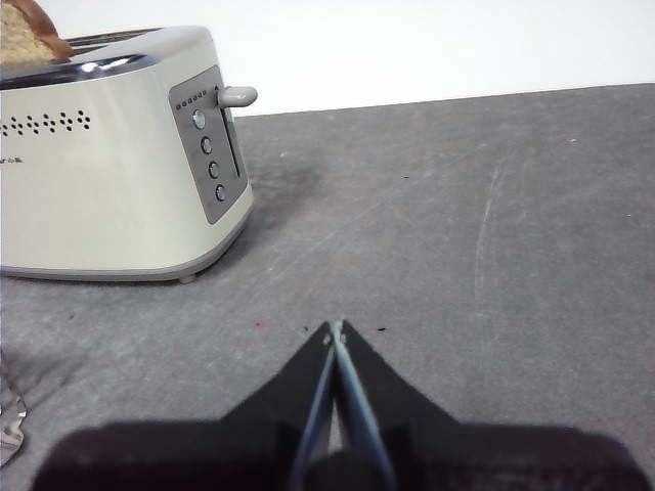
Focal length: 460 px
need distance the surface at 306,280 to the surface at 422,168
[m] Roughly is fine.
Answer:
0.23
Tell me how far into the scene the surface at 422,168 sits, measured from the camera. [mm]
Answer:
519
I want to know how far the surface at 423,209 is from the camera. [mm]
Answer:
440
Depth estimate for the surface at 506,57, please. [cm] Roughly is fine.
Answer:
67
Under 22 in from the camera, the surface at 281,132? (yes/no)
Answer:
no
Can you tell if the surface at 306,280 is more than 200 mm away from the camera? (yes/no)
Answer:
yes
